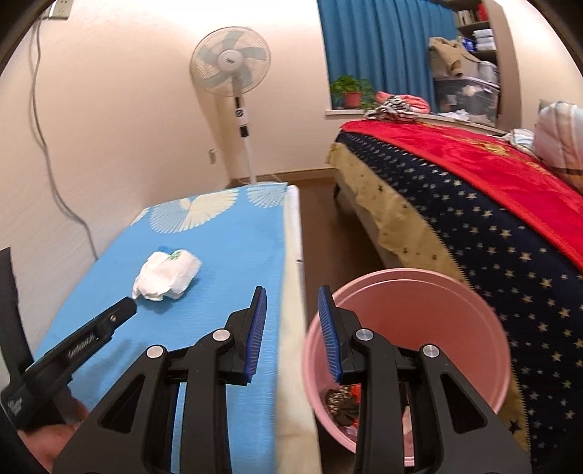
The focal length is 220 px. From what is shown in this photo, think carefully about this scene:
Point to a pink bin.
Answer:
(419, 303)

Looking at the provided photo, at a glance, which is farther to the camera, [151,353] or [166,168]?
[166,168]

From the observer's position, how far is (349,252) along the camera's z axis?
0.904 m

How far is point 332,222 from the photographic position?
111.1 centimetres

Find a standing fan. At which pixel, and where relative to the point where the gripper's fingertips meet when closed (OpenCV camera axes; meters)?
(233, 66), offset (-0.297, -0.932, 0.744)

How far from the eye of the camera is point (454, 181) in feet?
0.859

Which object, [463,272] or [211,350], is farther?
[463,272]

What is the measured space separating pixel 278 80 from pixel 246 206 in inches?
46.98

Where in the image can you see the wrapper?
[166,275]

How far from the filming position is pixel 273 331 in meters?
0.211

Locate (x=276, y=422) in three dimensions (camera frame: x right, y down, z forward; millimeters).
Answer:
(-12, 145, 134)

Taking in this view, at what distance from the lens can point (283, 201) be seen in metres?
0.450

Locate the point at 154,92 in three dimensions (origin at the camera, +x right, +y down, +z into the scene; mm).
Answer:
(-521, -562, 594)

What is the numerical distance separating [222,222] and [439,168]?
0.425m

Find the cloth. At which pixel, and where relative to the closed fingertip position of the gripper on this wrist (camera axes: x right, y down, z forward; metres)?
(226,252), offset (-0.108, -0.016, 0.230)

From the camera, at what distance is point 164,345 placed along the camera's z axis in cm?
21.4

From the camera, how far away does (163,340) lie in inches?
8.64

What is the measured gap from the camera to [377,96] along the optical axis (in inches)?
61.98

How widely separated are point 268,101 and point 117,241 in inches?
49.68

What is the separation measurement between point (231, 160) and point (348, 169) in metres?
0.952

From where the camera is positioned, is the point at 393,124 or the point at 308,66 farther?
the point at 308,66
